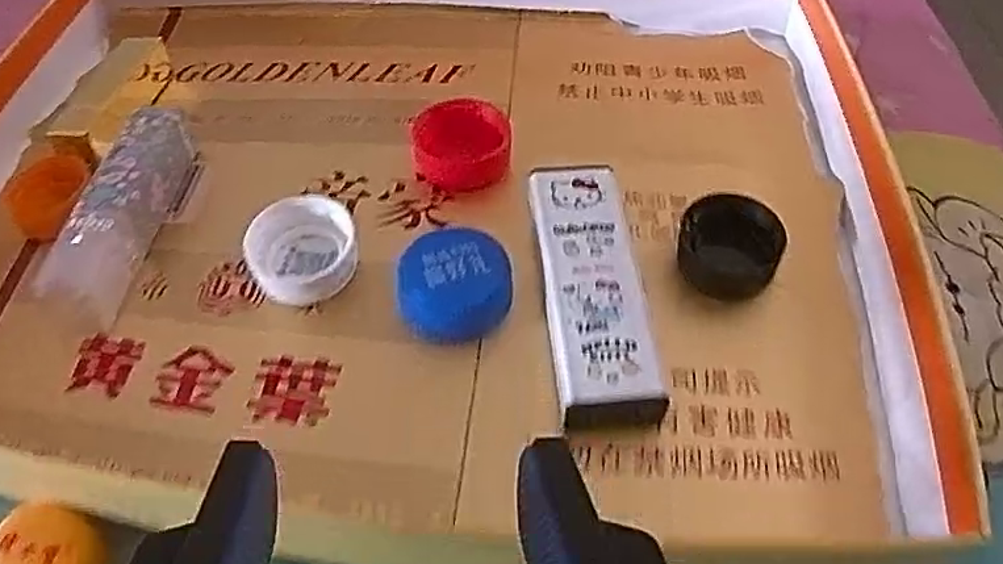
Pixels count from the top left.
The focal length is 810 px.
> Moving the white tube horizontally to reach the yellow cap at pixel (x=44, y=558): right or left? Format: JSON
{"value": "left"}
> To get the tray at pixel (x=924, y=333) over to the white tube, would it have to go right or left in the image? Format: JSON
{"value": "left"}
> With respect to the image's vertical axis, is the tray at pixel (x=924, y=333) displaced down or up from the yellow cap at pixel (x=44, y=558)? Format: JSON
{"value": "up"}
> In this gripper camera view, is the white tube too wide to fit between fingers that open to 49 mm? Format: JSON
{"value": false}
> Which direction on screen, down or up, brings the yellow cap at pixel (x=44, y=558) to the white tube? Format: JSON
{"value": "up"}
